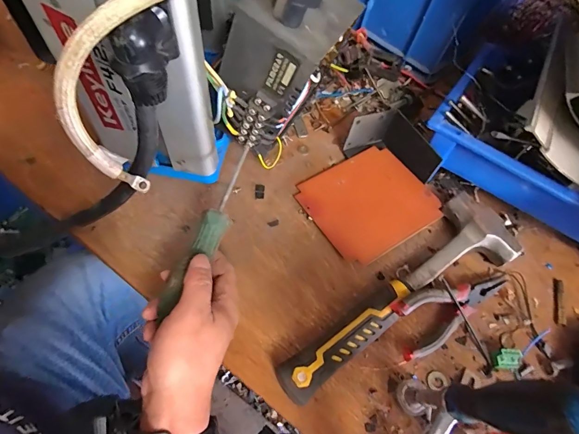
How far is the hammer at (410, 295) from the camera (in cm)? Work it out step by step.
Edges: (299, 405), (498, 213)
Real size across the line of sight ≈ 28.0 cm
Apparent size = √((498 − 299)² + (405 − 213)²) = 277 px
Focal length ≈ 350 px
Distance = focal length × real size ÷ apparent size = 350 × 28.0 ÷ 277 = 35.4 cm
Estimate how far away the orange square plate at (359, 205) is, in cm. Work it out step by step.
Edges: (323, 235), (415, 176)
Real size across the line of sight ≈ 13.1 cm
Apparent size = √((415 − 323)² + (235 − 176)²) = 109 px
Distance = focal length × real size ÷ apparent size = 350 × 13.1 ÷ 109 = 42.1 cm
